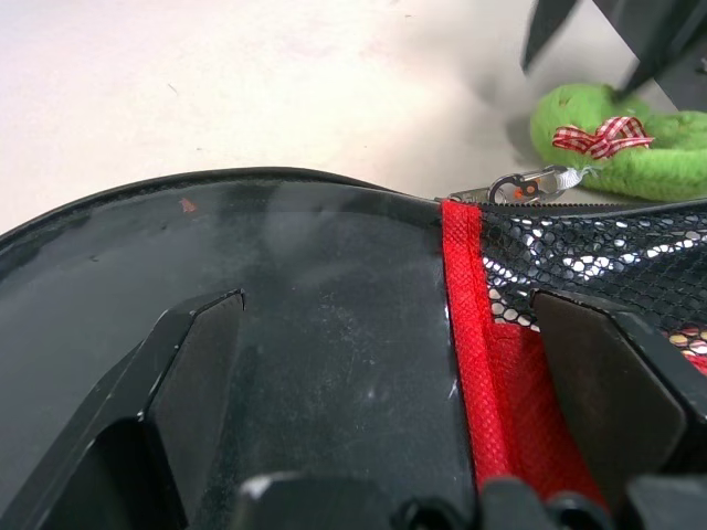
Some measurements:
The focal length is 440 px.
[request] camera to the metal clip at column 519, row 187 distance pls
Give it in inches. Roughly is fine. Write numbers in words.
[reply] seven inches
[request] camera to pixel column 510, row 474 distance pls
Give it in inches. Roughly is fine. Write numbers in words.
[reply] four inches
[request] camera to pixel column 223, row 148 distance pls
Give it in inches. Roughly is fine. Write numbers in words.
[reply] eight inches
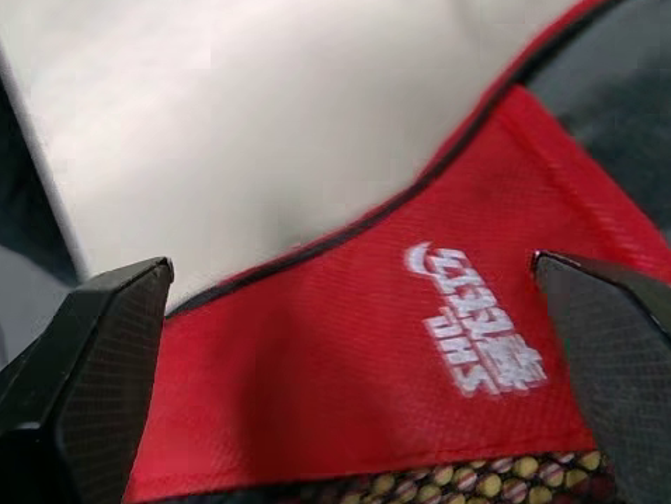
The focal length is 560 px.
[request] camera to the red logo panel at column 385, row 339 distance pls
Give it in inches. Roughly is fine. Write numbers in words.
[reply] five inches
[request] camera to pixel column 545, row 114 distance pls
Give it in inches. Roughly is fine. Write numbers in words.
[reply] five inches
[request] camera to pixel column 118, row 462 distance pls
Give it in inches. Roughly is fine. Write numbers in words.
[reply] three inches
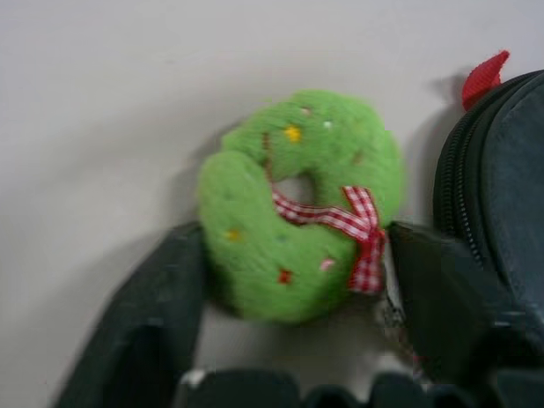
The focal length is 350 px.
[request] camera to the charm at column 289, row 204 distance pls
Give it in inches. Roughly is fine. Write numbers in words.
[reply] four inches
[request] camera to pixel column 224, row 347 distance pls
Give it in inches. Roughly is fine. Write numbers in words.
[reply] four inches
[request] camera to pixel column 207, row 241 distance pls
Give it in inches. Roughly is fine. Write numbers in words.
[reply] four inches
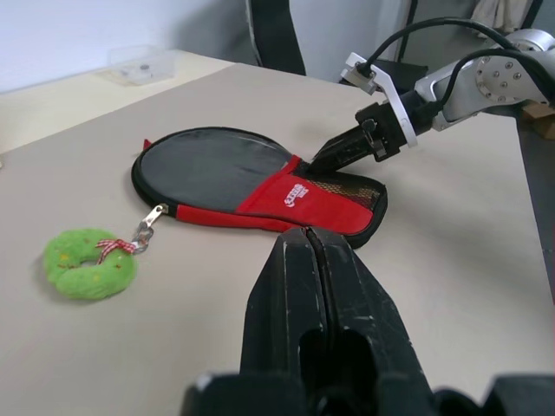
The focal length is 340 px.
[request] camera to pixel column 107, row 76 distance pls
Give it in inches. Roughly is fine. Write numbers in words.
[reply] twenty-seven inches
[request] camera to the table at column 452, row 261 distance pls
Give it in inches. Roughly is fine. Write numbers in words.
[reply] twelve inches
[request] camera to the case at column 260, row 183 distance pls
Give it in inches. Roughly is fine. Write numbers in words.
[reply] fifteen inches
